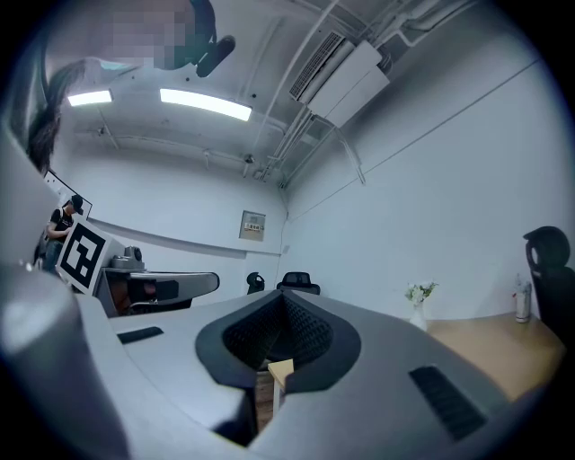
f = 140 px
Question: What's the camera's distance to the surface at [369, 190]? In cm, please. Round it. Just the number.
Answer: 123

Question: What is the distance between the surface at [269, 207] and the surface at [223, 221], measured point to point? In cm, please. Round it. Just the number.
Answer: 97

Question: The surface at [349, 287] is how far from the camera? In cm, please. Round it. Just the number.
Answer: 125

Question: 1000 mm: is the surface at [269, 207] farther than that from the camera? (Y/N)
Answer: Y.

